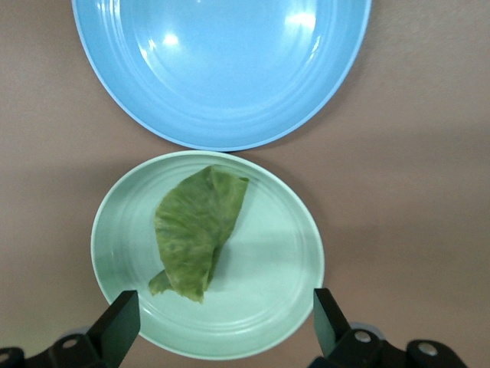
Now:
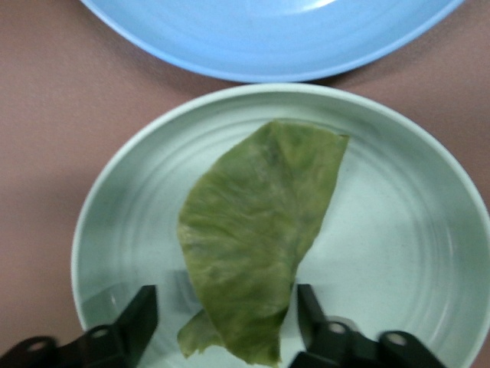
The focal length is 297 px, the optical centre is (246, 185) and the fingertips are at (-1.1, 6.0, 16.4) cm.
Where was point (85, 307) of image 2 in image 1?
[96, 257]
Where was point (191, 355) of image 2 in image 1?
[156, 294]
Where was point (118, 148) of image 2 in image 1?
[126, 170]
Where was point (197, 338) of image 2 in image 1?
[160, 285]
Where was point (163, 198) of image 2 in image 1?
[148, 200]
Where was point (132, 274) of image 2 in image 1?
[125, 241]
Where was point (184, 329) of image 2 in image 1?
[153, 279]
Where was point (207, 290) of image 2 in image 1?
[167, 255]
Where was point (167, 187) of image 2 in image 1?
[150, 194]
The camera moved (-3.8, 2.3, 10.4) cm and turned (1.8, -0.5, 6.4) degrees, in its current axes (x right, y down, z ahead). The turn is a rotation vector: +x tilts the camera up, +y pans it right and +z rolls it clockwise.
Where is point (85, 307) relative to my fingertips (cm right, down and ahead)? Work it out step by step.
Same point in image 1: (96, 257)
Lens distortion: small
Corrected for the turn = (96, 257) rotated by (-1.8, 0.5, -6.4) degrees = (107, 283)
Parallax in y = 283 - 307 = -24 px
Pixels from centre = 283 - 185 = 98 px
Depth = (focal length × move down - pixels from centre × move ahead) / parallax = (297 × 2.3 - 98 × 10.4) / (-24) = (683.1 - 1019.2) / (-24) = -336.1 / (-24) = 14.0 cm
Right of the camera = (x - centre x) × depth / focal length = (85 - 246) × 14.0 / 297 = -7.6 cm
Down from the camera = (y - centre y) × depth / focal length = (307 - 185) × 14.0 / 297 = 5.8 cm
From the fingertips = (right, down, depth) - fingertips = (-7.6, 5.8, 14.0) - (-1.1, 6.0, 16.4) = (-6.5, -0.2, -2.4) cm
Would the fingertips close on that exact spot? no
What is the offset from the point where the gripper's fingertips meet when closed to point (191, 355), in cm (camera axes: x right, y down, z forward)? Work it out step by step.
Same point in image 1: (156, 294)
Lens distortion: small
Corrected for the turn = (156, 294) rotated by (-1.8, 0.5, -6.4) degrees = (171, 314)
Parallax in y = 314 - 355 = -41 px
Pixels from centre = 314 - 185 = 129 px
Depth = (focal length × move down - pixels from centre × move ahead) / parallax = (297 × 2.3 - 129 × 10.4) / (-41) = (683.1 - 1341.6) / (-41) = -658.5 / (-41) = 16.1 cm
Right of the camera = (x - centre x) × depth / focal length = (191 - 246) × 16.1 / 297 = -3.0 cm
Down from the camera = (y - centre y) × depth / focal length = (355 - 185) × 16.1 / 297 = 9.2 cm
From the fingertips = (right, down, depth) - fingertips = (-3.0, 9.2, 16.1) - (-1.1, 6.0, 16.4) = (-1.9, 3.2, -0.3) cm
Would the fingertips close on that exact spot? no
